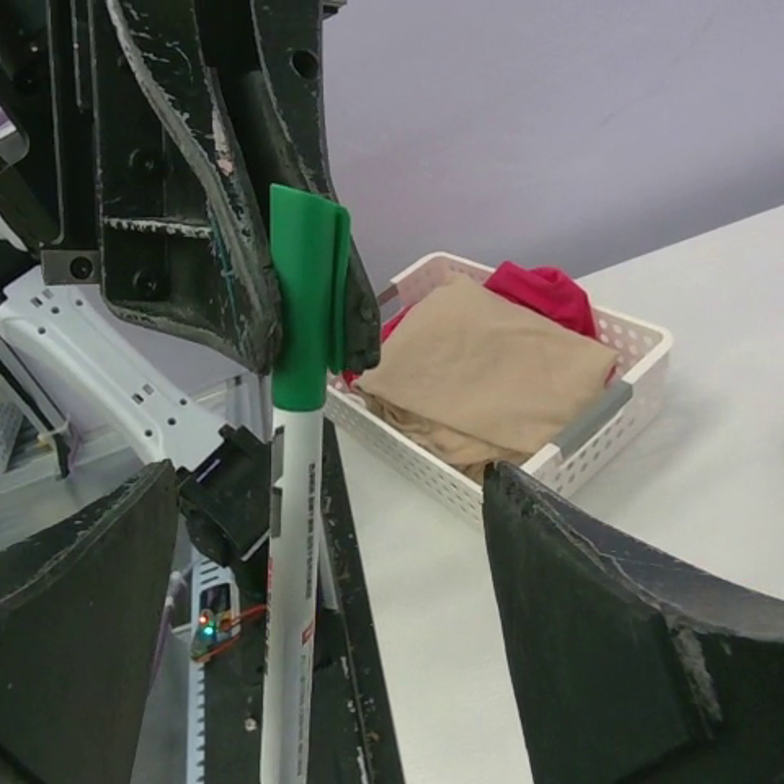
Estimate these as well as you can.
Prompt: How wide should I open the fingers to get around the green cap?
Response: 12 millimetres.

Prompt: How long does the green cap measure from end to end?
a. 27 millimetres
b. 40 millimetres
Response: b.

